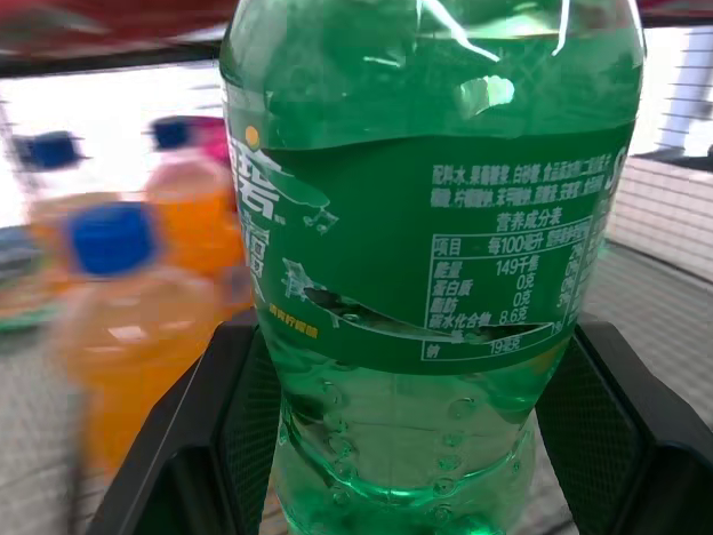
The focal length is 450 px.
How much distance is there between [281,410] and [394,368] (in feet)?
0.095

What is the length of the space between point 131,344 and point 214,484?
0.368 ft

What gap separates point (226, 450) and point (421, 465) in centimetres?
3.3

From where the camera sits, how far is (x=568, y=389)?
0.244 ft

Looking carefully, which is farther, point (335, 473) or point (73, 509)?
point (73, 509)

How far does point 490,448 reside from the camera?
0.076 m

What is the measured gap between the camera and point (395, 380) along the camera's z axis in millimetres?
65

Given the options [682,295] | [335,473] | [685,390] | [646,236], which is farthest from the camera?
[646,236]

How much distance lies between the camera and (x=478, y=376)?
66 millimetres

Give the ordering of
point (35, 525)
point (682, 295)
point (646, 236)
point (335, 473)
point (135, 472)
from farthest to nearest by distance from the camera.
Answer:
point (646, 236), point (682, 295), point (35, 525), point (335, 473), point (135, 472)

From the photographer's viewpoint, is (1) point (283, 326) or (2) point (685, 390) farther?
(2) point (685, 390)

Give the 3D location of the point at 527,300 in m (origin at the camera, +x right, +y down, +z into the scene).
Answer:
(0.023, 0.004, 0.060)

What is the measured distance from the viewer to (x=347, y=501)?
81mm

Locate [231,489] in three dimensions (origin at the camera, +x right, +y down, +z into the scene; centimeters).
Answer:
(-1.8, 3.2, 6.3)

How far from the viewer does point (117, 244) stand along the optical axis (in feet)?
0.511

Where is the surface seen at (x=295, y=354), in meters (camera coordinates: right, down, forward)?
(-0.009, 0.013, 0.068)

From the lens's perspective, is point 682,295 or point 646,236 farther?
point 646,236

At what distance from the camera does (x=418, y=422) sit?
0.069 meters

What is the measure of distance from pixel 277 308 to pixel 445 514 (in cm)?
5.1

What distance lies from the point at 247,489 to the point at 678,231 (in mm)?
559

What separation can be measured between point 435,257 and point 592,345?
0.036m

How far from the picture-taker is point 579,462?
0.070 meters

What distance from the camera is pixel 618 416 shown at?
6.2 cm
